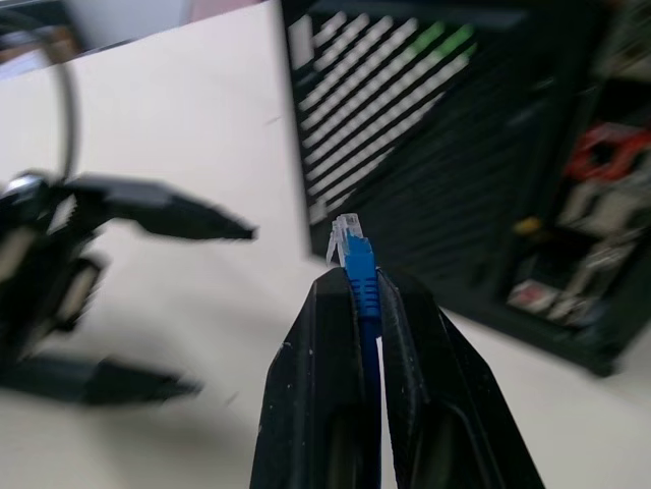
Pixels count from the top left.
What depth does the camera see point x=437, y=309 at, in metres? Roughly 0.074 metres.
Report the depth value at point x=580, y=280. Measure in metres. Roughly 0.179 metres.
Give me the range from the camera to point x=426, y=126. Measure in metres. Roughly 0.166 metres.
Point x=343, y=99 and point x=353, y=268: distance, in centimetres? Roughly 10.9 centimetres.
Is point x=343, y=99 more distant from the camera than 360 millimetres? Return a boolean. False
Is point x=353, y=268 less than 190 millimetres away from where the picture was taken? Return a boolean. True
